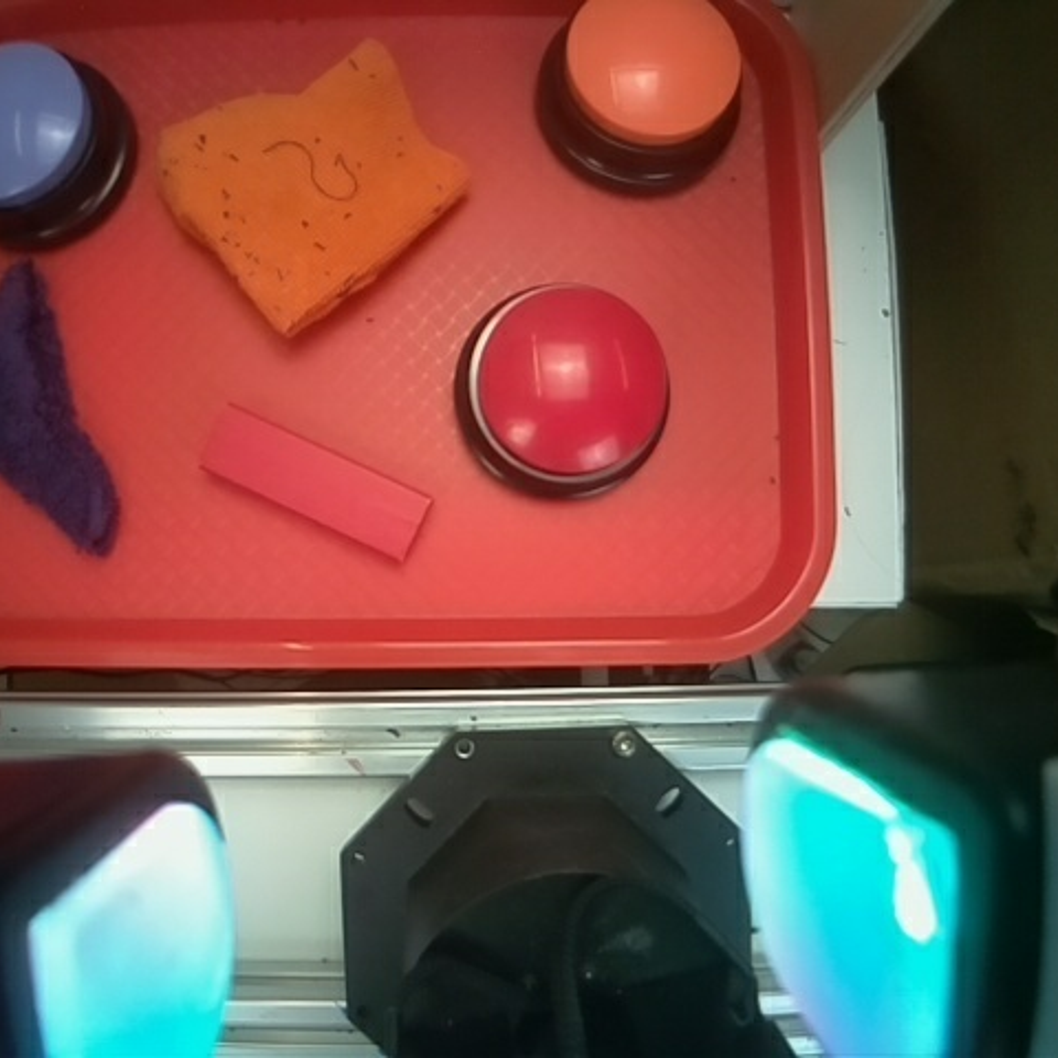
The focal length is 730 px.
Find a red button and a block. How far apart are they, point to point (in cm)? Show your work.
Red button: at (565, 389), depth ≈ 25.9 cm
Block: at (316, 479), depth ≈ 27.2 cm
Difference in the image plane ≈ 9.7 cm
Depth difference = 27.2 - 25.9 = 1.3 cm
Distance = √(difference in the image plane² + depth difference²) = √(9.7² + 1.3²) = 9.8 cm
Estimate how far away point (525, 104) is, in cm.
28.6
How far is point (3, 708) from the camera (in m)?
0.27
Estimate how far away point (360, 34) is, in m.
0.28
